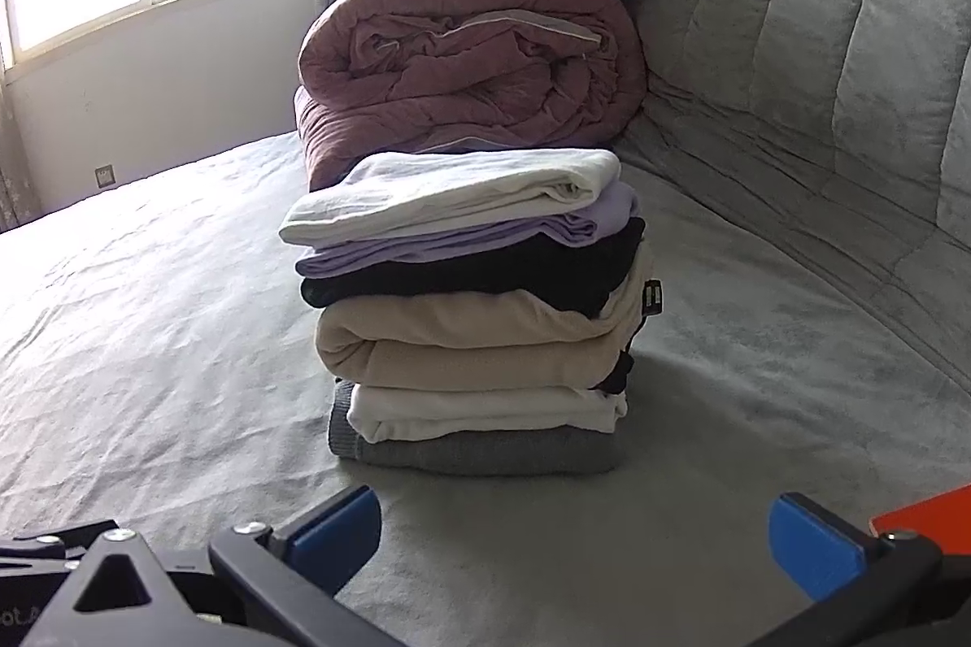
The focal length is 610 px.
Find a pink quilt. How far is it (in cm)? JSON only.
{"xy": [409, 63], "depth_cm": 74.1}
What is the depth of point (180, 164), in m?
1.98
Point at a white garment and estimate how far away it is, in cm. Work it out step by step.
Position in the image: (377, 412)
Edge pixels: (348, 413), (622, 416)
Span in pixels = sqrt((622 - 348)^2 + (416 - 413)^2) = 274 px
Physical span: about 17.3 cm
Distance from the camera = focal length * physical span / span in pixels = 610 * 17.3 / 274 = 38.5 cm
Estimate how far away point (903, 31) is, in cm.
44.0
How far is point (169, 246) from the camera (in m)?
0.76
